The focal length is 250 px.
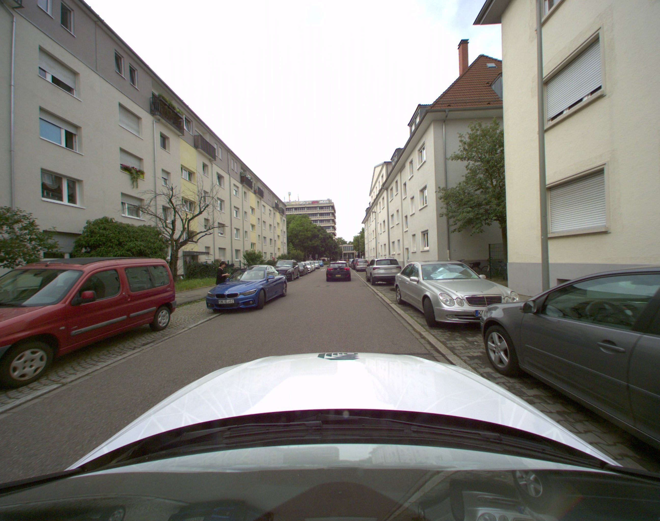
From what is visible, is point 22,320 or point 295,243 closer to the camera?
point 22,320

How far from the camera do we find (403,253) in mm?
24229

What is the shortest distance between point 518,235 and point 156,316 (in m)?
11.1

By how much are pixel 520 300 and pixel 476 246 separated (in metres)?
14.5

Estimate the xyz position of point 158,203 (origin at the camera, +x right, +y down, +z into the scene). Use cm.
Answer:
(-1291, -404, 1812)

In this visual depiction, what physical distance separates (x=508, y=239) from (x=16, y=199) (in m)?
19.4

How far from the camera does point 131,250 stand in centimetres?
1199

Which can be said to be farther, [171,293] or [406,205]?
[406,205]

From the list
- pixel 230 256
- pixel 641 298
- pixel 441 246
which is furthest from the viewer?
pixel 230 256

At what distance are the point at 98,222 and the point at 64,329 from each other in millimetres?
11500

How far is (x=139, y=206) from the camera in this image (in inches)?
533

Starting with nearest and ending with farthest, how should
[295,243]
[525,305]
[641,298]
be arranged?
[641,298] → [525,305] → [295,243]

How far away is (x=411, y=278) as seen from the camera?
21.3 feet

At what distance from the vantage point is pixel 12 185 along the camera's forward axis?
32.8 ft

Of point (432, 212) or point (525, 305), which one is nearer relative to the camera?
point (525, 305)

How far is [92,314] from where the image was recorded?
427 centimetres

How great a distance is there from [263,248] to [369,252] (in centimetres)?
2143

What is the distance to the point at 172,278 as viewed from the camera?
6.57m

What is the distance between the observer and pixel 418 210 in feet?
62.3

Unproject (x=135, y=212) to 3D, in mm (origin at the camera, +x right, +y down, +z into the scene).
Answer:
(-13459, -3103, 16718)

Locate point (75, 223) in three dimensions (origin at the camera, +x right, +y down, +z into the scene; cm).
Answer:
(-1296, -173, 1234)

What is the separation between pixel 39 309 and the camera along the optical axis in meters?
3.60

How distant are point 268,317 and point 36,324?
431 centimetres
